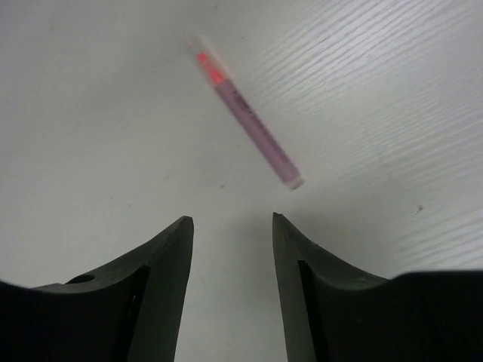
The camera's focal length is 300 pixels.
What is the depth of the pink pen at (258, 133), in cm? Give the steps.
True size: about 12.3 cm
Edge pixels: (191, 40), (297, 186)
Apparent size = sqrt((297 - 191)^2 + (186 - 40)^2) = 180 px
Distance from the camera = focal length * true size / apparent size = 300 * 12.3 / 180 = 20.5 cm
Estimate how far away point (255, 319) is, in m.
0.225
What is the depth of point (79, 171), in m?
0.259
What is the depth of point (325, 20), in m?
0.172
